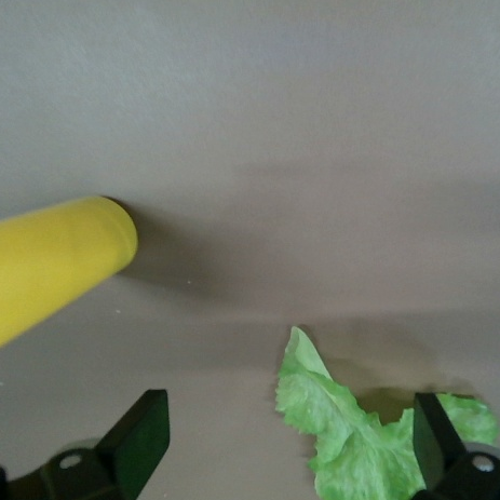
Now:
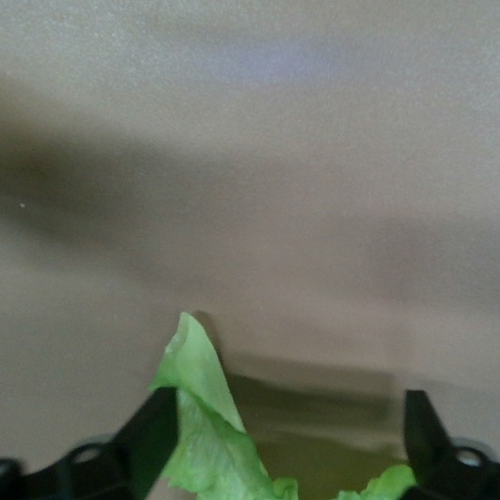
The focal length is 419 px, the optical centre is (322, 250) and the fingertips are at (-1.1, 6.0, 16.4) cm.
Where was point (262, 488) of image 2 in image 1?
[359, 418]
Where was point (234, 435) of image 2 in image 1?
[336, 391]
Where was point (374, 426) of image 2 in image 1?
[418, 356]
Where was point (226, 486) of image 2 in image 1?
[334, 426]
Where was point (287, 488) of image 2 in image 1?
[373, 416]
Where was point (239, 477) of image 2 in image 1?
[341, 419]
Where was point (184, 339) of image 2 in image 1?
[296, 344]
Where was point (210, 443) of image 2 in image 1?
[320, 401]
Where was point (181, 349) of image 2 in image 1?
[296, 350]
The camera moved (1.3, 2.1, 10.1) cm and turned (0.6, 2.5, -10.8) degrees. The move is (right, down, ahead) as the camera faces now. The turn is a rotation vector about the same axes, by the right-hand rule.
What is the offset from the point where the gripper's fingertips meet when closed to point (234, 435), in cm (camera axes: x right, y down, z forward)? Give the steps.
Match in image 1: (336, 391)
Lens distortion: small
Corrected for the turn = (336, 391) rotated by (-0.6, -2.5, 10.8) degrees = (291, 394)
Parallax in x = 291 - 234 = 57 px
Pixels from centre = 291 - 322 = -31 px
Depth = (focal length · move right - pixels from centre · move ahead) / parallax = (419 · 1.3 - (-31) · 10.1) / 57 = (544.7 - (-313.1)) / 57 = 857.8 / 57 = 15.0 cm
Right of the camera = (x - centre x) · depth / focal length = (234 - 322) · 15.0 / 419 = -3.2 cm
Down from the camera = (y - centre y) · depth / focal length = (435 - 250) · 15.0 / 419 = 6.6 cm
From the fingertips = (right, down, depth) - fingertips = (-3.2, 6.6, 15.0) - (-1.1, 6.0, 16.4) = (-2.1, 0.6, -1.4) cm
Is that point where the fingertips would close? maybe
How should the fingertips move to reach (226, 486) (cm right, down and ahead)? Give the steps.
Match in image 1: (334, 426)
Lens distortion: small
Corrected for the turn = (334, 426) rotated by (-0.6, -2.5, 10.8) degrees = (282, 429)
Parallax in y = 429 - 486 = -57 px
Pixels from centre = 429 - 250 = 179 px
Depth = (focal length · move down - pixels from centre · move ahead) / parallax = (419 · 2.1 - 179 · 10.1) / (-57) = (879.9 - 1807.9) / (-57) = -928 / (-57) = 16.3 cm
Right of the camera = (x - centre x) · depth / focal length = (226 - 322) · 16.3 / 419 = -3.7 cm
Down from the camera = (y - centre y) · depth / focal length = (486 - 250) · 16.3 / 419 = 9.2 cm
From the fingertips = (right, down, depth) - fingertips = (-3.7, 9.2, 16.3) - (-1.1, 6.0, 16.4) = (-2.6, 3.2, -0.1) cm
Is that point where the fingertips would close? no
